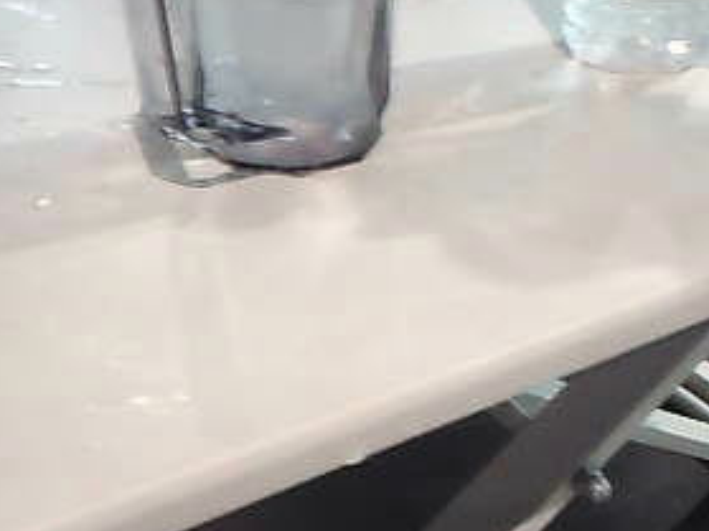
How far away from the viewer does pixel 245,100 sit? 15.1 inches, roughly.
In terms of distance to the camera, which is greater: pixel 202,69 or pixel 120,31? Pixel 120,31.
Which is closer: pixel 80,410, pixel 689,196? Going with pixel 80,410.
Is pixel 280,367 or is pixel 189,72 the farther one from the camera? Probably pixel 189,72.
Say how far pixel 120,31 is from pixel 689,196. About 11.1 inches, straight-line.
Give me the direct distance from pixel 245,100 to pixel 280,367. Just about 4.7 inches.
